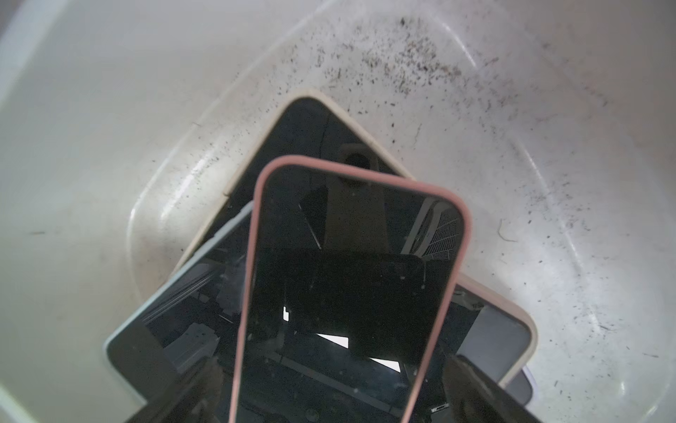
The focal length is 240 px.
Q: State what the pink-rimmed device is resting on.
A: The pink-rimmed device is on top of other flat, dark-faced devices.
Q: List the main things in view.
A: Phone-like devices, a pale bin, dark gripper fingertips
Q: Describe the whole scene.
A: Several flat, phone-like devices with dark, glossy faces are piled in a pale bin with dark specks on its inside. The top one has a pink rim, and its face shows reflections. Blurry dark gripper fingertips reach in at the bottom of the view.
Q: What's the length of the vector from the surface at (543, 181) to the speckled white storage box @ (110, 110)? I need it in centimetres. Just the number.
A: 26.9
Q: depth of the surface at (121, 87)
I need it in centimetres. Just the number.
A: 14.6
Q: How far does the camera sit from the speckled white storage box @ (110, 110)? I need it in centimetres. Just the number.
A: 14.9
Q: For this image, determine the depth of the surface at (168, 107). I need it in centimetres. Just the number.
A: 14.7
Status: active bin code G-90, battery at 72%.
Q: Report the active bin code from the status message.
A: G-90
